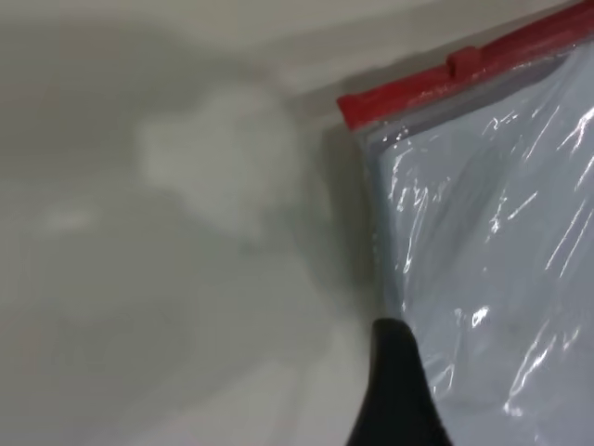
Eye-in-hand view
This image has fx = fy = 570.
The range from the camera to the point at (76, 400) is 185 mm.
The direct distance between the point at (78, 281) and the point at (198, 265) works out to 38 mm.
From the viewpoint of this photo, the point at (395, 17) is 214 mm away.
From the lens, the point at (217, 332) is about 201 mm away.
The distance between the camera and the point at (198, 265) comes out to 195 mm.
